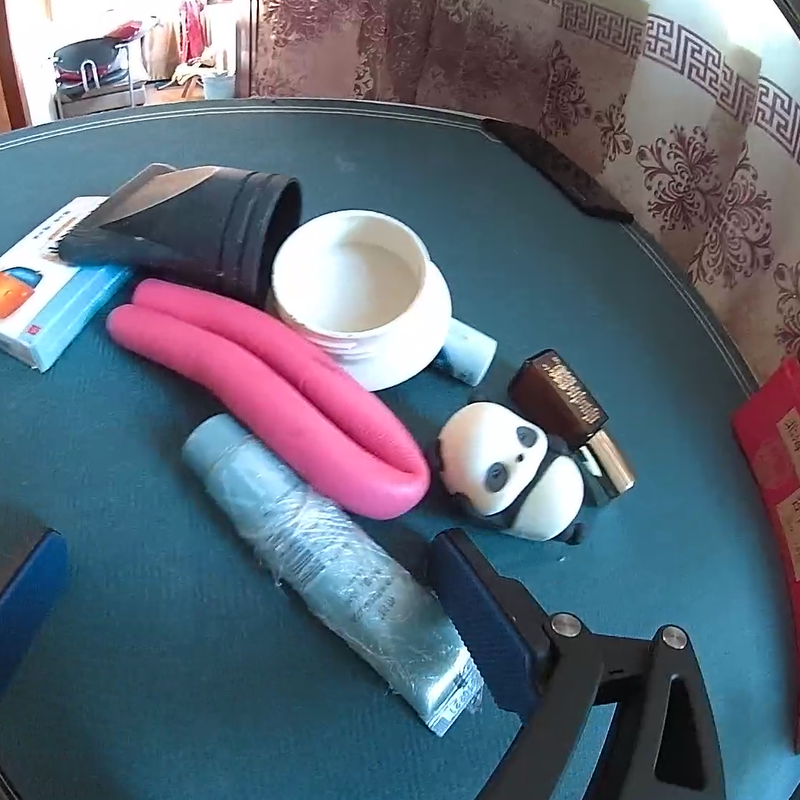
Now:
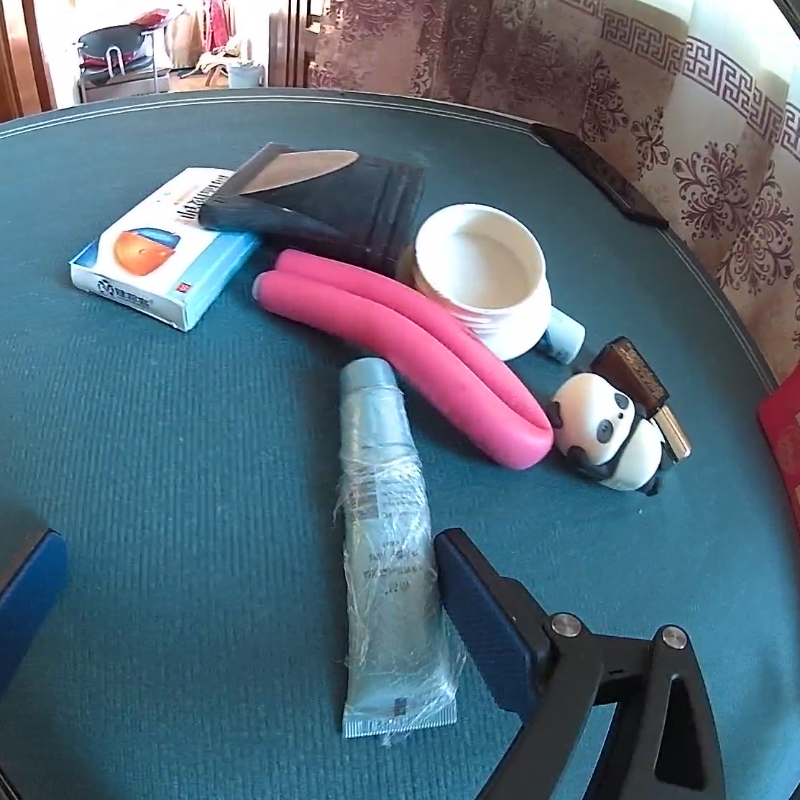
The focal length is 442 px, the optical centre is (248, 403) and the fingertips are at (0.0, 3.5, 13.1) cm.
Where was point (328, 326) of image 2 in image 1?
[168, 363]
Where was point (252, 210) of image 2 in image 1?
[106, 242]
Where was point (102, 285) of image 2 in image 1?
out of view
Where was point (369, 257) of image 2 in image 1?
[223, 282]
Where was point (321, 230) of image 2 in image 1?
[171, 257]
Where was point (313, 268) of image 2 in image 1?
[166, 299]
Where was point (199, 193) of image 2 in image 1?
[73, 226]
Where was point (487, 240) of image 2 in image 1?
[376, 250]
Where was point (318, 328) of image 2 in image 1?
[162, 364]
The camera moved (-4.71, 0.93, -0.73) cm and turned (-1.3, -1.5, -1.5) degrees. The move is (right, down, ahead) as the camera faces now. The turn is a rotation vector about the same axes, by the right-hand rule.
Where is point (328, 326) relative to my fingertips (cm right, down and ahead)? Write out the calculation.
Same point in image 1: (168, 363)
Lens distortion: small
Corrected for the turn = (168, 363) rotated by (1.3, 1.5, 1.5) degrees = (181, 351)
Parallax in x = 181 - 328 = -147 px
Pixels from centre = 181 - 248 = -67 px
Depth = (focal length × move right - pixels from centre × move ahead) / parallax = (442 × (-4.71) - (-67) × (-0.73)) / (-147) = (-2081.82 - 48.91) / (-147) = -2130.73 / (-147) = 14.5 cm
Right of the camera = (x - centre x) × depth / focal length = (328 - 248) × 14.5 / 442 = 2.6 cm
Down from the camera = (y - centre y) × depth / focal length = (326 - 403) × 14.5 / 442 = -2.5 cm
Offset = (right, down, depth) - fingertips = (2.6, -2.5, 14.5) - (0.0, 3.5, 13.1) = (2.6, -6.0, 1.4) cm
Between the fingers? no
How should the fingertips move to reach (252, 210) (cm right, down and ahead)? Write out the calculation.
Same point in image 1: (106, 242)
Lens distortion: too large to triangulate
Depth by eye ≈ 15.4 cm
Right of the camera ≈ 0.2 cm
Down from the camera ≈ -7.2 cm
Offset = (right, down, depth) - fingertips = (0.2, -7.2, 15.4) - (0.0, 3.5, 13.1) = (0.2, -10.7, 2.3) cm
Between the fingers? no
